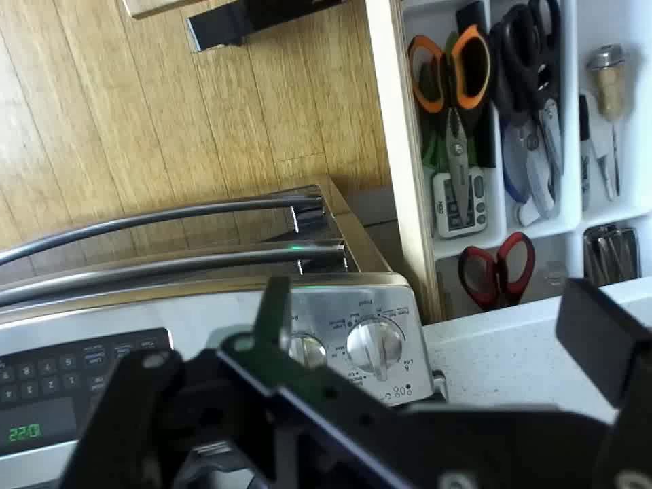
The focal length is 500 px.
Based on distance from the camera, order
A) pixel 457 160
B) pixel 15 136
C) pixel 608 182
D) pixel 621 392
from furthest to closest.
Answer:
1. pixel 15 136
2. pixel 608 182
3. pixel 457 160
4. pixel 621 392

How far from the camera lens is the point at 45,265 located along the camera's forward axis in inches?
46.75

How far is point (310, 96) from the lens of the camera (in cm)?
126.6

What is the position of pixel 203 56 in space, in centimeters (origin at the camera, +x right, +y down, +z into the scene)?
(-29.8, -45.7, 121.3)

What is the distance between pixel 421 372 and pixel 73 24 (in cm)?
115.3

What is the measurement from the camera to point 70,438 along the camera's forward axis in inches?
18.61

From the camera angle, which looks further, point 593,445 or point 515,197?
point 515,197

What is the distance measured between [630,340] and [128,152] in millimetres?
1298

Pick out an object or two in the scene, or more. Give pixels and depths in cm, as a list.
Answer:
- organiser tray (642,169): 59.4 cm

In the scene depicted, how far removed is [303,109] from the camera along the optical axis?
1273mm

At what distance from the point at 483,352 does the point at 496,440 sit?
0.438 metres

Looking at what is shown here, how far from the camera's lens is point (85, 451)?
0.084 m

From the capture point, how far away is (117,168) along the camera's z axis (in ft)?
4.162

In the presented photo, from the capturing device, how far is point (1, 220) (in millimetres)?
1274

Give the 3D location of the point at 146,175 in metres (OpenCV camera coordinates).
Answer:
(-0.461, -0.177, 1.281)

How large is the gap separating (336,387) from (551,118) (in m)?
0.549

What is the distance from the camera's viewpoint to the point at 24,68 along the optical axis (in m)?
1.174

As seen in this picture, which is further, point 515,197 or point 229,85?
point 229,85
